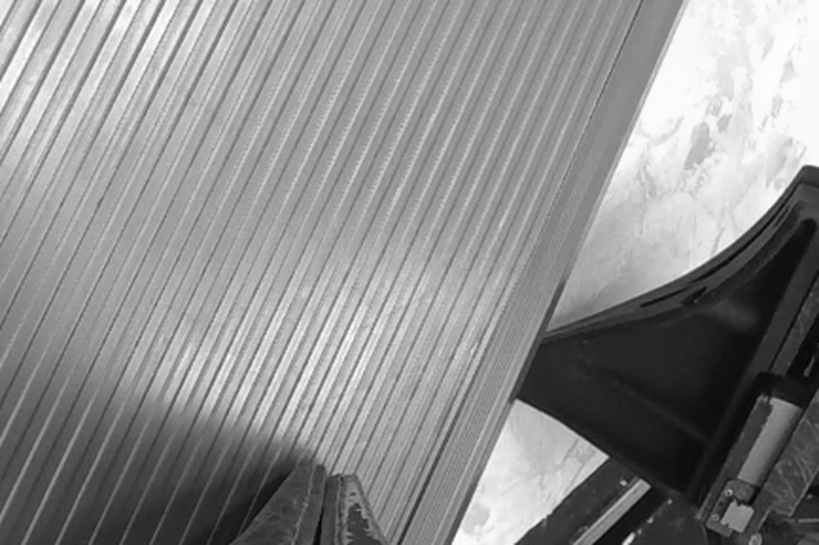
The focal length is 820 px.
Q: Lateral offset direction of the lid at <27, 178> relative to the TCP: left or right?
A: left
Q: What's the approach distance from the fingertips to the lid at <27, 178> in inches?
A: 0.7 inches
